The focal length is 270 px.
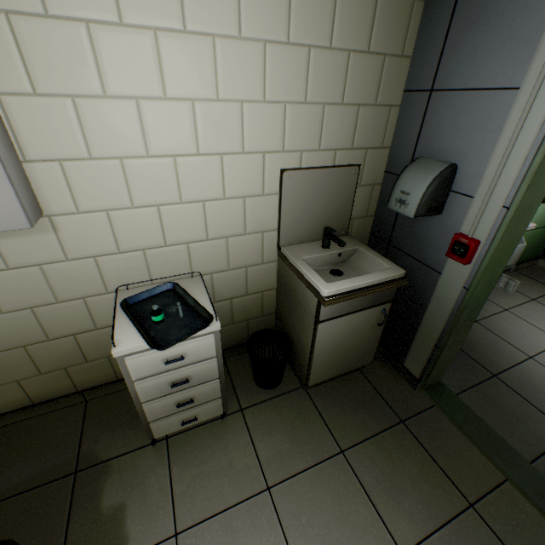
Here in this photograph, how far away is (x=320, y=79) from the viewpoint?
151cm

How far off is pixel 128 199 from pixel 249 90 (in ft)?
2.77

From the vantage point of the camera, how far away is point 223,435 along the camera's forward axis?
178cm

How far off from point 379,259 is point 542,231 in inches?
126

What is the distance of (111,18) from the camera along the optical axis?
108cm

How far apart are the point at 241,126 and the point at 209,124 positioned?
17cm

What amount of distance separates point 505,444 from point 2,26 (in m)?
3.27

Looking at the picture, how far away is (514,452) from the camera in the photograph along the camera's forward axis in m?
1.71

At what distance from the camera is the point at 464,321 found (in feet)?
5.74

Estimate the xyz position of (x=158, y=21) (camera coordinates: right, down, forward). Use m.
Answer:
(-0.48, -1.05, 1.14)

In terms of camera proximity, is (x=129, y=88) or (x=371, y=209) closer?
(x=129, y=88)

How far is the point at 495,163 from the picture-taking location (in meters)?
1.35

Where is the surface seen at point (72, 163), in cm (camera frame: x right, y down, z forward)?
(-92, -51, 126)

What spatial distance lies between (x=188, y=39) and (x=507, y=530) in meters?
2.86

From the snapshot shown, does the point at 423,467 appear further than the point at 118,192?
Yes

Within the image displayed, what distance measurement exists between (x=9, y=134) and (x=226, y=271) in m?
1.22

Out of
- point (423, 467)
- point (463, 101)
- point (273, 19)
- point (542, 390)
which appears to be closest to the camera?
point (273, 19)

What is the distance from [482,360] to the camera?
2.36 meters

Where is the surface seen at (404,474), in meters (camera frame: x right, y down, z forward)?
(0.79, 1.20, 1.62)

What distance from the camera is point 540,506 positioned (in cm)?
148

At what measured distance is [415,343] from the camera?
2.02 meters

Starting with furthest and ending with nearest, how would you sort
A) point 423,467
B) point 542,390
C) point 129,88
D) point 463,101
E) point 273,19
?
point 542,390
point 423,467
point 463,101
point 273,19
point 129,88
